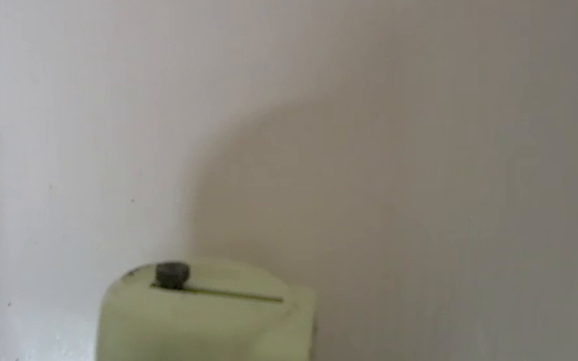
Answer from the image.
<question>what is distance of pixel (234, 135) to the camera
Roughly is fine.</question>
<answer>Approximately 4 inches</answer>
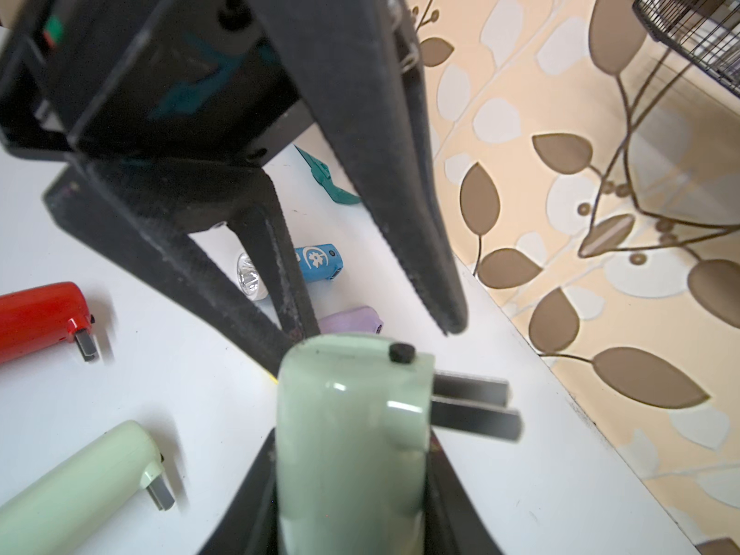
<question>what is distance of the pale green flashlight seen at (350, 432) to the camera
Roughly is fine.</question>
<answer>Approximately 3 inches</answer>
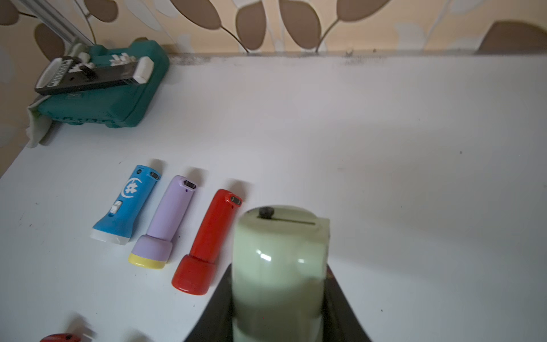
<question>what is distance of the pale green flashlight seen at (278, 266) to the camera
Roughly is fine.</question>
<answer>Approximately 3 inches</answer>
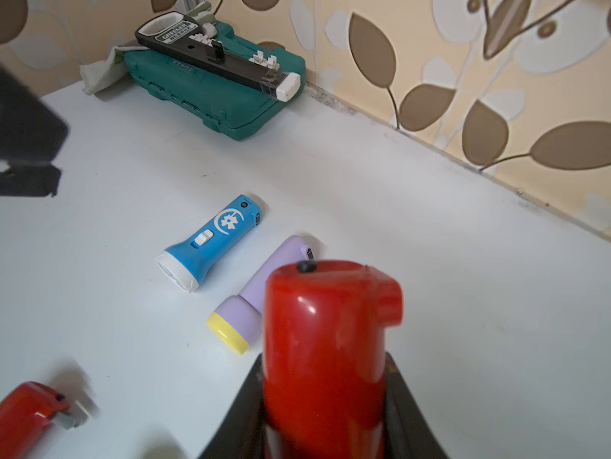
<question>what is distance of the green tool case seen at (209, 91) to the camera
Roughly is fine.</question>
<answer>Approximately 15 inches</answer>
